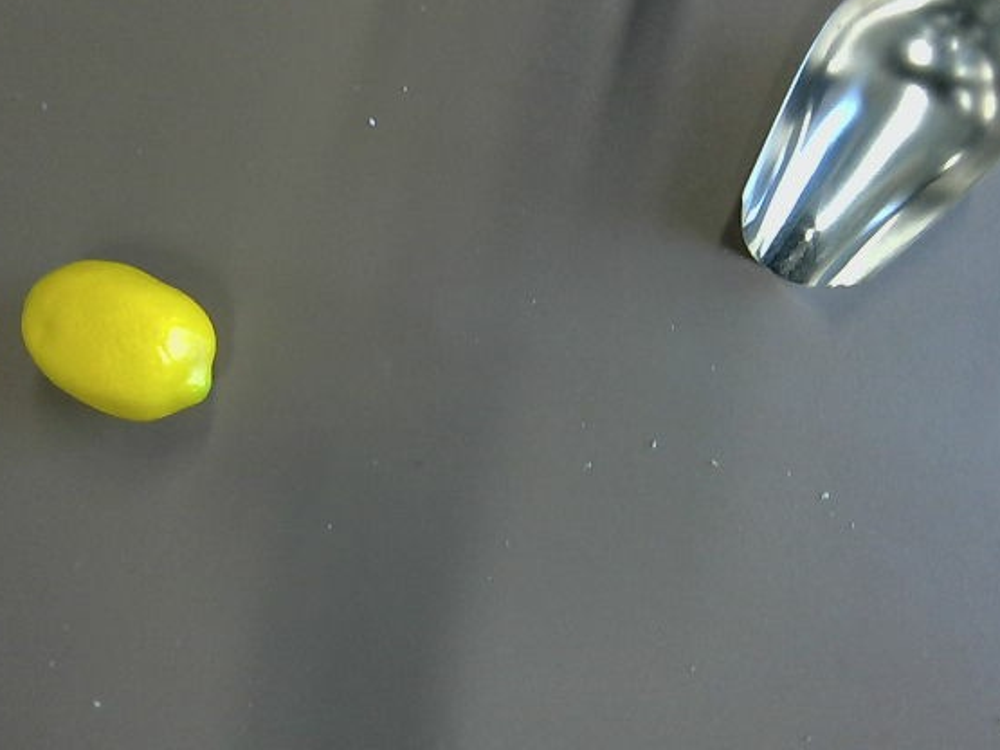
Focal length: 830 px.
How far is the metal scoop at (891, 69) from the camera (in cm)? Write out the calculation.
Actual span ≈ 9.6 cm
Edge pixels: (834, 12), (988, 166)
Span in pixels = √((988 − 834)² + (166 − 12)²) = 218 px
Depth = focal length × actual span / span in pixels = 830 × 9.6 / 218 = 36.6 cm
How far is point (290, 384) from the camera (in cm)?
39.8
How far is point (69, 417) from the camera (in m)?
0.400
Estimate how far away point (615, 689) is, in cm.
37.6
